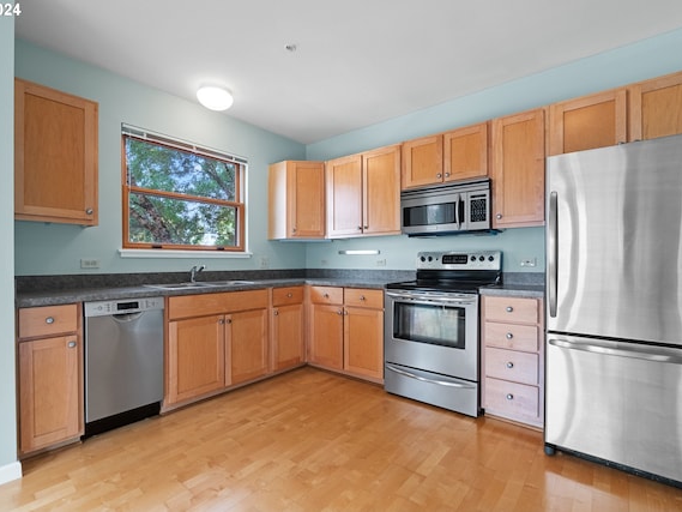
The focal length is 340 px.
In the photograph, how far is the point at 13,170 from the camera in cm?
194

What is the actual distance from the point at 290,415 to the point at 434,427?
1.06m

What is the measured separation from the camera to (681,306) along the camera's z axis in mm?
1616

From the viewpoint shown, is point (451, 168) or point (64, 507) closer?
point (64, 507)

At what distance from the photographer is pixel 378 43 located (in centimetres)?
240

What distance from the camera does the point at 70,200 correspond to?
7.65 ft

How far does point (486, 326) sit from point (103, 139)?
3.34 metres

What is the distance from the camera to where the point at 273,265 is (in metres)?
4.13

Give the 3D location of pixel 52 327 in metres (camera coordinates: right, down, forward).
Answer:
(-1.71, 0.43, 2.06)

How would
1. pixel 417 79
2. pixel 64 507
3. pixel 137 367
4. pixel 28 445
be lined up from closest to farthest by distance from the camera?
1. pixel 64 507
2. pixel 28 445
3. pixel 137 367
4. pixel 417 79

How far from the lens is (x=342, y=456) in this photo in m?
2.02

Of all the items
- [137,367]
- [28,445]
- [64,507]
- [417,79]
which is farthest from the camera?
[417,79]

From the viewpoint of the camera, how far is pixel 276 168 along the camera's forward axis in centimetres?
398

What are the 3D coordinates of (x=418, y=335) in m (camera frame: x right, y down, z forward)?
(0.66, 0.67, 2.83)

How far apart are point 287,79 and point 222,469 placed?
2.88 metres

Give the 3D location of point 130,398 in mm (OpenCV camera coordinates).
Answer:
(-1457, 988, 2391)

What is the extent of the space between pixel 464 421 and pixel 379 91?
2.85m

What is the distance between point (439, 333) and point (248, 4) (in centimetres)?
260

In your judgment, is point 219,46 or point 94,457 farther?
point 219,46

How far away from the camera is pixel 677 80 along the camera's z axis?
197 cm

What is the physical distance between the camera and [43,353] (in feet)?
6.66

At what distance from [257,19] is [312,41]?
15.4 inches

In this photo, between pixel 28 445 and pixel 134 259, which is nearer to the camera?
pixel 28 445
